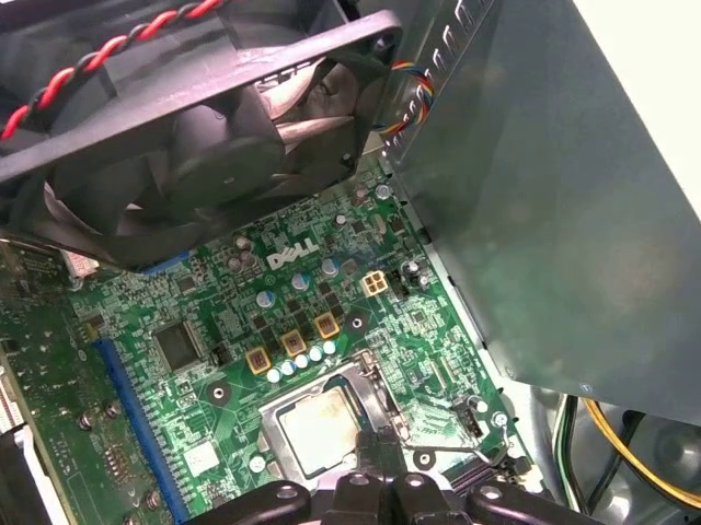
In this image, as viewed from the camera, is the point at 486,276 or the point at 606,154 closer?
the point at 606,154

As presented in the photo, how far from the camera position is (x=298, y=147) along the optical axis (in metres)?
0.16

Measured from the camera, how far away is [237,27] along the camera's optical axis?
8.5cm

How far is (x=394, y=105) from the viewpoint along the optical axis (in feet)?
0.65

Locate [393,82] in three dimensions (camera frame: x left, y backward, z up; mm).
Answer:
(-19, -191, 82)

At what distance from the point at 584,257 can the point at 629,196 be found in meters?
0.03

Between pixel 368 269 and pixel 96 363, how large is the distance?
133mm

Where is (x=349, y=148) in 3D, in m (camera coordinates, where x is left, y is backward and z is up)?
(0.000, -0.156, 0.043)

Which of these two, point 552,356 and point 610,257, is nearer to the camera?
point 610,257

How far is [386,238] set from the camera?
0.754 ft

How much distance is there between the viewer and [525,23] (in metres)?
0.11

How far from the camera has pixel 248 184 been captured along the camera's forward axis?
5.39 inches

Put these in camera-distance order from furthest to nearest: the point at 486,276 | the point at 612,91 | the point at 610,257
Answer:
the point at 486,276 > the point at 610,257 > the point at 612,91

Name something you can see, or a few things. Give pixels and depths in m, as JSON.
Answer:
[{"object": "black fan", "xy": [196, 120], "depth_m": 0.108}]

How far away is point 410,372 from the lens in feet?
0.72

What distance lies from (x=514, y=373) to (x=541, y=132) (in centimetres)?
13.5

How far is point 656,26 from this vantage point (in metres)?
0.10

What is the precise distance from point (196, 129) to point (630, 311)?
0.422 ft
